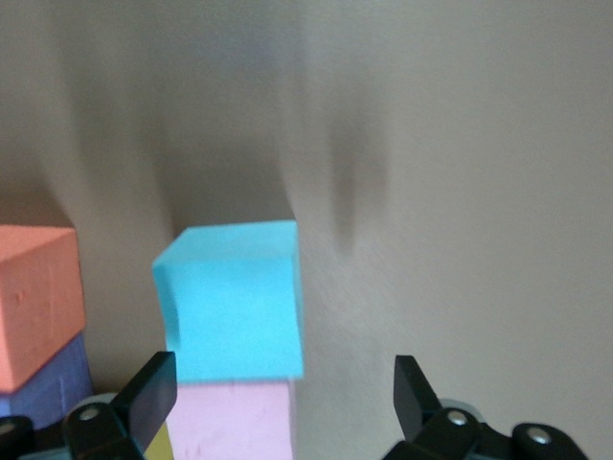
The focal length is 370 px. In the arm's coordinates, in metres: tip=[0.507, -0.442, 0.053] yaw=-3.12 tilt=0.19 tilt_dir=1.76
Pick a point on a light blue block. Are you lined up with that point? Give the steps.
Light blue block: at (226, 278)
Spot straight below the gripper: (286, 374)
Gap right in the picture ≈ -0.022 m
Gap up in the picture ≈ 0.047 m
Picture right, in the arm's axes = (cos(yaw), sin(yaw)) = (cos(-3.12), sin(-3.12)) = (-1.000, -0.022)
Picture up, in the arm's axes = (-sin(yaw), cos(yaw)) = (0.022, -1.000)
Move = gap right × picture right + gap up × picture up = -0.022 × (-1.000, -0.022) + 0.047 × (0.022, -1.000) = (0.023, -0.047) m
Target = tip + move = (0.507, -0.442) + (0.023, -0.047) = (0.530, -0.489) m
Length of the move = √(0.023² + (-0.047)²) = 0.052 m
Lined up (within 0.02 m)? 0.052 ≥ 0.02, so no
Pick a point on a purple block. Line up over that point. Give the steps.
Purple block: at (62, 382)
Spot straight below the gripper: (286, 374)
Gap right in the picture ≈ -0.126 m
Gap up in the picture ≈ -0.028 m
Picture right, in the arm's axes = (cos(yaw), sin(yaw)) = (cos(-3.12), sin(-3.12)) = (-1.000, -0.022)
Picture up, in the arm's axes = (-sin(yaw), cos(yaw)) = (0.022, -1.000)
Move = gap right × picture right + gap up × picture up = -0.126 × (-1.000, -0.022) + (-0.028) × (0.022, -1.000) = (0.125, 0.031) m
Target = tip + move = (0.507, -0.442) + (0.125, 0.031) = (0.632, -0.411) m
Length of the move = √(0.125² + 0.031²) = 0.129 m
Lined up already (within 0.02 m)? 0.129 ≥ 0.02, so no
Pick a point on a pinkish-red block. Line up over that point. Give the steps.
Pinkish-red block: at (41, 291)
Spot straight below the gripper: (286, 374)
Gap right in the picture ≈ -0.119 m
Gap up in the picture ≈ 0.031 m
Picture right, in the arm's axes = (cos(yaw), sin(yaw)) = (cos(-3.12), sin(-3.12)) = (-1.000, -0.022)
Picture up, in the arm's axes = (-sin(yaw), cos(yaw)) = (0.022, -1.000)
Move = gap right × picture right + gap up × picture up = -0.119 × (-1.000, -0.022) + 0.031 × (0.022, -1.000) = (0.120, -0.028) m
Target = tip + move = (0.507, -0.442) + (0.120, -0.028) = (0.627, -0.470) m
Length of the move = √(0.120² + (-0.028)²) = 0.123 m
Lined up already (within 0.02 m)? 0.123 ≥ 0.02, so no
